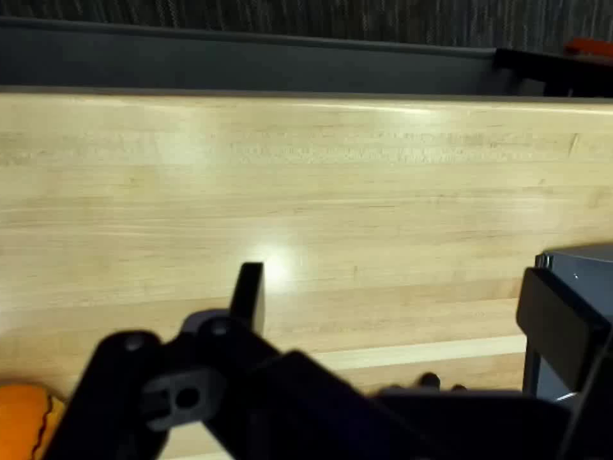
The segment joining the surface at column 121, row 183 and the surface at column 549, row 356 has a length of 12.9 inches.
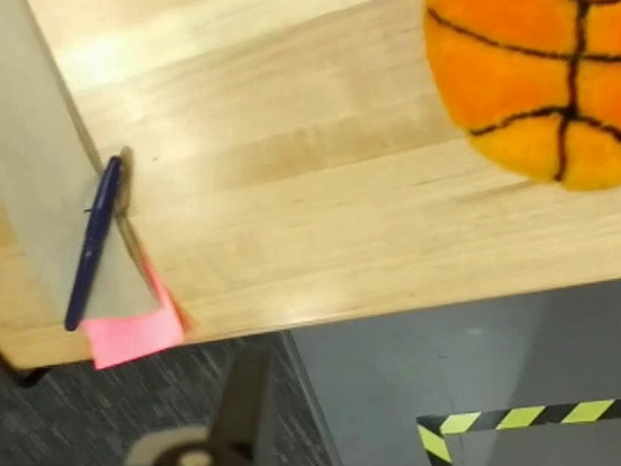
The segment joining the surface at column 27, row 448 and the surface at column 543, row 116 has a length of 81.8 inches.
